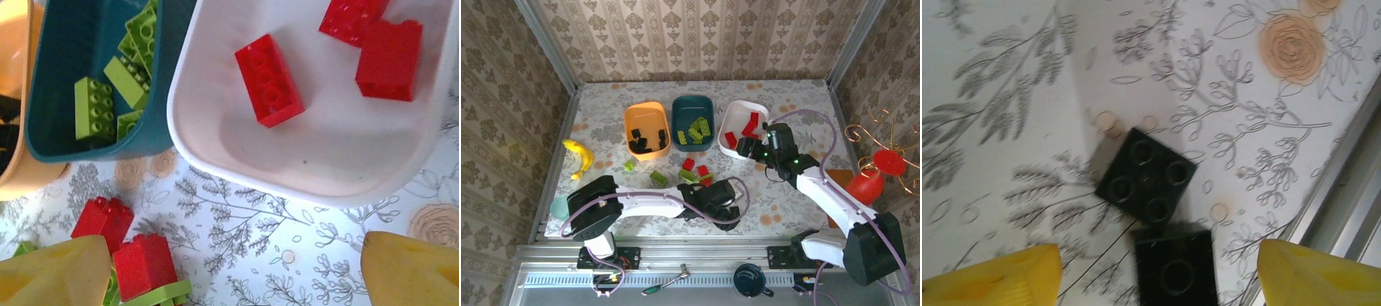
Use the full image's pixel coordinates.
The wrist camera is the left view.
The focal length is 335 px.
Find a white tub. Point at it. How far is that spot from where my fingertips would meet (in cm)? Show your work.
Where the fingertips would meet: pixel (235, 250), depth ≈ 9.3 cm
White tub: pixel (314, 166), depth ≈ 23.5 cm
Forward = object depth - fingertip depth = 23.5 - 9.3 = 14.2 cm
Right of the fingertips ≈ 5.7 cm
Down from the fingertips ≈ -0.6 cm
Distance = √(forward² + right² + down²) = √(14.2² + 5.7² + (-0.6)²) = 15.3 cm
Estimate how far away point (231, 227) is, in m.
0.256
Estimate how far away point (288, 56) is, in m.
0.265
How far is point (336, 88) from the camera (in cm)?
24.0
